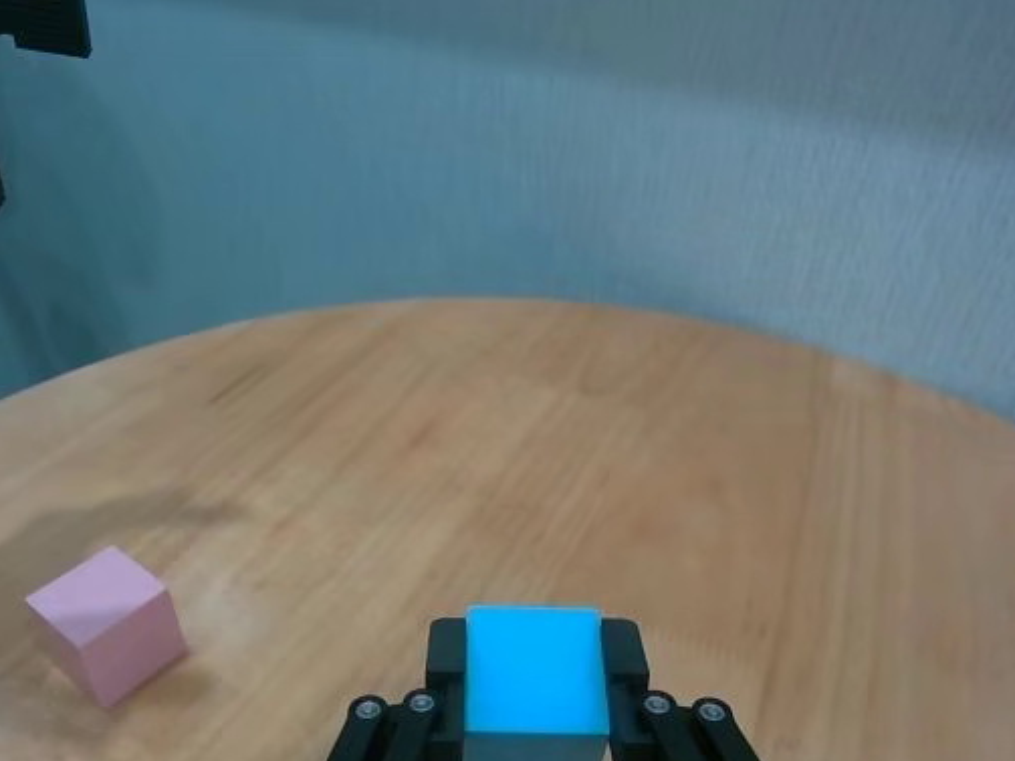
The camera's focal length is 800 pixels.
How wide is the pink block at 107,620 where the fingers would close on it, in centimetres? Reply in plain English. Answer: For the pink block at 107,620, the width is 3.8 cm.
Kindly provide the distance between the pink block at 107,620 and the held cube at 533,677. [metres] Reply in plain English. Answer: Between the pink block at 107,620 and the held cube at 533,677, the distance is 0.143 m.
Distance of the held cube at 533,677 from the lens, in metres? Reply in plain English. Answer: Measured from the camera, the held cube at 533,677 is 0.154 m away.
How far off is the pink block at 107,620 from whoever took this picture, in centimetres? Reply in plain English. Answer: The pink block at 107,620 sits 23.2 cm from the camera.
